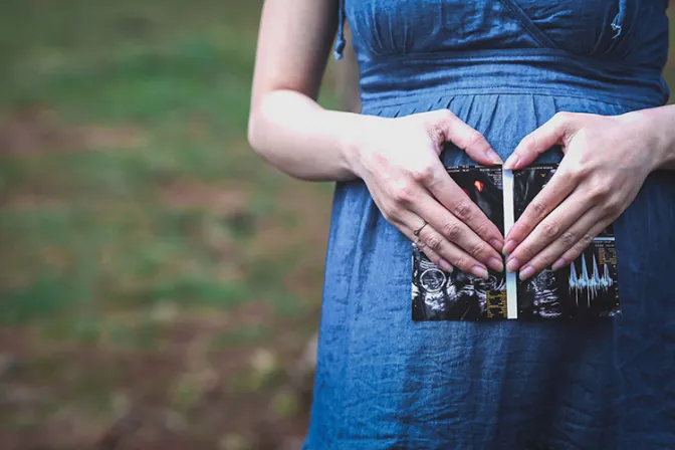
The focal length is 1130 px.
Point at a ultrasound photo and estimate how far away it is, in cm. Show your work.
Pixel: (516, 294)
Endpoints: (412, 254), (615, 276)
Size in the image = √((615 − 412)² + (276 − 254)²) = 204 px
Real size ≈ 16.5 cm
Distance = focal length × real size ÷ size in the image = 1130 × 16.5 ÷ 204 = 91.4 cm
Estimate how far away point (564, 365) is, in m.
0.932
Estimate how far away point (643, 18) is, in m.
0.943
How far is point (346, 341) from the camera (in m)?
0.981
